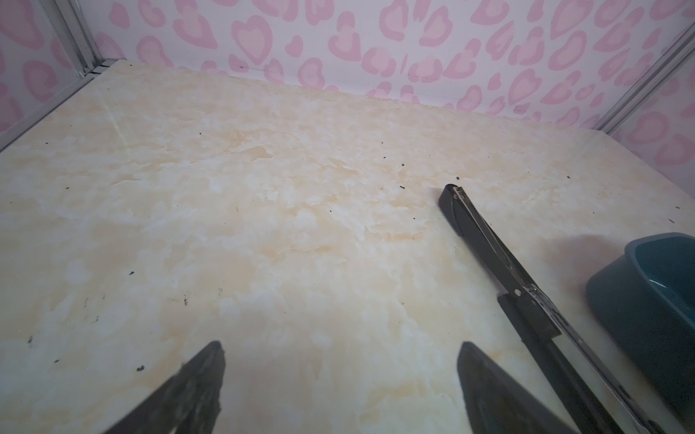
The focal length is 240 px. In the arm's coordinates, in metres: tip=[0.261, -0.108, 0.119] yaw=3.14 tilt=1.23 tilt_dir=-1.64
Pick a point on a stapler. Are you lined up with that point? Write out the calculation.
Stapler: at (485, 240)
Going straight down, the gripper lands at: (306, 405)
Offset right in the picture: about 0.185 m
Offset up in the picture: about 0.138 m
Picture right, in the arm's axes = (cos(yaw), sin(yaw)) = (cos(3.14), sin(3.14)) = (-1.000, 0.002)
Picture up, in the arm's axes = (-sin(yaw), cos(yaw)) = (-0.002, -1.000)
Move = offset right * picture right + offset up * picture up = 0.185 * (-1.000, 0.002) + 0.138 * (-0.002, -1.000) = (-0.185, -0.138) m
Target = tip + move = (0.261, -0.108) + (-0.185, -0.138) = (0.076, -0.246) m
Length of the move = sqrt((-0.185)^2 + (-0.138)^2) = 0.231 m
Lined up (within 0.02 m)? 0.231 >= 0.02, so no
